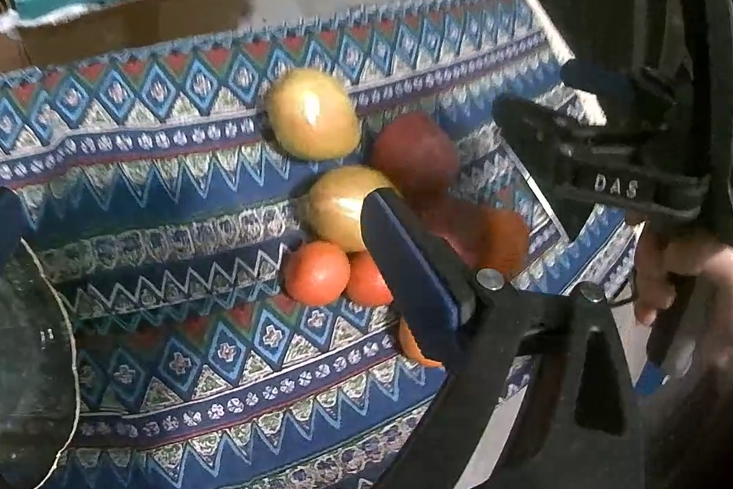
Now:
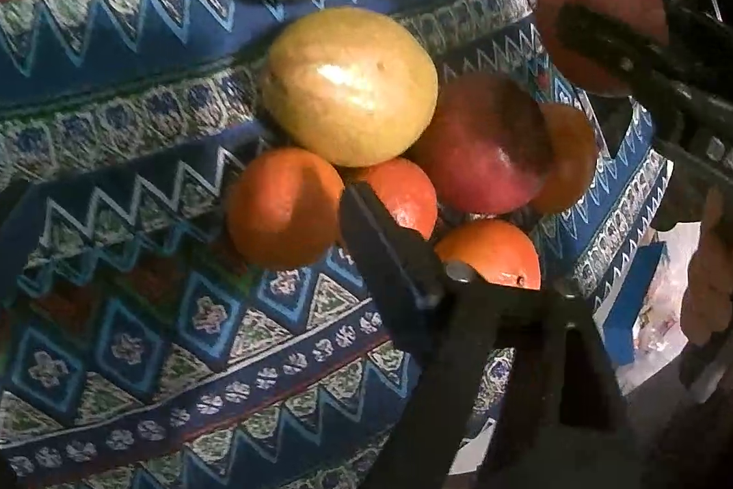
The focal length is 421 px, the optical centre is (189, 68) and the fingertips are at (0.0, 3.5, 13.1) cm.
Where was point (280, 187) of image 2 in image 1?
[315, 260]
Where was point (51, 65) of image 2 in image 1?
[189, 196]
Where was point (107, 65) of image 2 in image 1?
[220, 198]
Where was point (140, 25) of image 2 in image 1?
[237, 176]
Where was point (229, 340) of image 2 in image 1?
[283, 352]
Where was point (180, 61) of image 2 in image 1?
[259, 196]
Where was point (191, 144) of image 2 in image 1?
[264, 241]
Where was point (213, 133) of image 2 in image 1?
[277, 235]
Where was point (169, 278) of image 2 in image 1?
[251, 313]
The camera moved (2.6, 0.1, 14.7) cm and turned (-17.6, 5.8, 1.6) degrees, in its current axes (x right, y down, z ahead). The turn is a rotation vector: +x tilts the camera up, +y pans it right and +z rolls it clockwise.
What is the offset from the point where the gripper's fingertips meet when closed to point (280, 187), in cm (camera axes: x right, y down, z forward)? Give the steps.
Match in image 1: (315, 260)
Lens distortion: too large to triangulate
Depth ≈ 13.8 cm
Right of the camera ≈ 3.1 cm
Down from the camera ≈ 4.1 cm
Offset = (right, down, depth) - fingertips = (3.1, 4.1, 13.8) - (0.0, 3.5, 13.1) = (3.1, 0.6, 0.7) cm
Would the fingertips close on that exact spot? maybe
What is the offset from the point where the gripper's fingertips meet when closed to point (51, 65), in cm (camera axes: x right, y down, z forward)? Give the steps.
Match in image 1: (189, 196)
Lens distortion: small
Without the rotation = (189, 196) rotated by (17.6, -5.8, -1.6) degrees = (149, 64)
Shift in x = 149 - 51 = 98 px
Pixels from centre = 149 - 189 = -40 px
Depth = (focal length * move right - pixels from centre * move ahead) / shift = (421 * 2.6 - (-40) * 14.7) / 98 = (1094.6 - (-588)) / 98 = 1682.6 / 98 = 17.2 cm
Right of the camera ≈ -5.8 cm
Down from the camera ≈ -0.1 cm
Offset = (right, down, depth) - fingertips = (-5.8, -0.1, 17.2) - (0.0, 3.5, 13.1) = (-5.8, -3.6, 4.1) cm
Would the fingertips close on that exact spot? no
